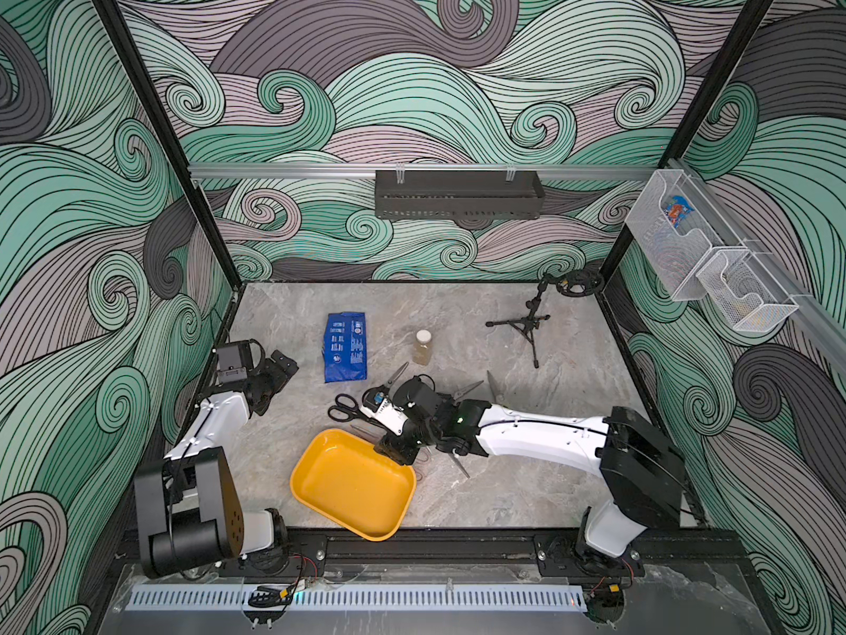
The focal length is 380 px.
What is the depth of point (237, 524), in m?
0.453
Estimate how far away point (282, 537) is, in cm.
66.9
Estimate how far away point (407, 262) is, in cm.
121.4
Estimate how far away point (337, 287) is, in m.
1.238
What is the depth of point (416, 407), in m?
0.624
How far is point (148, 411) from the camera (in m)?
0.853
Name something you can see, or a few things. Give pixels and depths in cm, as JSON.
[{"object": "black mini tripod stand", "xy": [582, 283], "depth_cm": 84.3}]
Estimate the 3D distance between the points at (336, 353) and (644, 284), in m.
0.869
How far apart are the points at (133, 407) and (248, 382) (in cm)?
33.0
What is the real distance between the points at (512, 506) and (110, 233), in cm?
97.7
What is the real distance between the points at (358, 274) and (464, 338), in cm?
40.5
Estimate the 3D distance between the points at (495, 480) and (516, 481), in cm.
4.8
